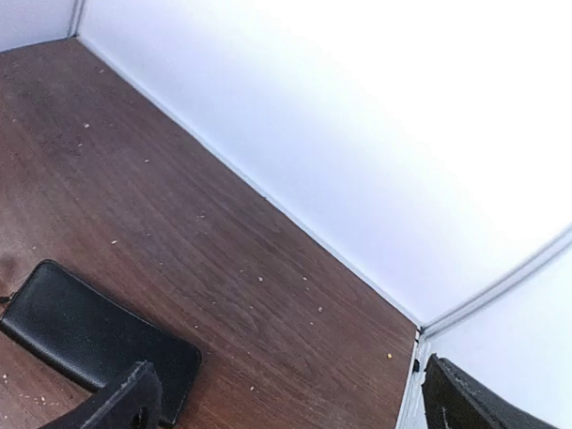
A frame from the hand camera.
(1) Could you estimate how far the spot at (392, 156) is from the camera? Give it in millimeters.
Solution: Approximately 506 millimeters.
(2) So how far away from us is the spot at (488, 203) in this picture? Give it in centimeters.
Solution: The camera is 46.6 centimeters from the spot at (488, 203).
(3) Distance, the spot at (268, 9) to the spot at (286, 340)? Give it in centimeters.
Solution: 52.9 centimeters
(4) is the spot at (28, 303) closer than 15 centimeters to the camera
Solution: No.
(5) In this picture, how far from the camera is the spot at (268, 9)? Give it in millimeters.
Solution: Estimated at 464 millimeters.
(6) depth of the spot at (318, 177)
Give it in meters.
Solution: The depth is 0.583 meters.
